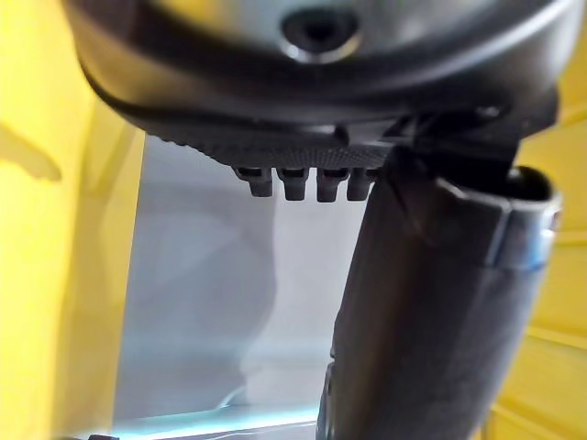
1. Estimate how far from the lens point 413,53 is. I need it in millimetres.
41 millimetres
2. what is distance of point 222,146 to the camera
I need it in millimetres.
64 millimetres
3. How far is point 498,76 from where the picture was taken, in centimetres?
4.3 centimetres
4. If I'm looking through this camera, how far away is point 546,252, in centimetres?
4.7 centimetres
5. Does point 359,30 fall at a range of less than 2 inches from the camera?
yep
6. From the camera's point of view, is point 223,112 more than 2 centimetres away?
yep
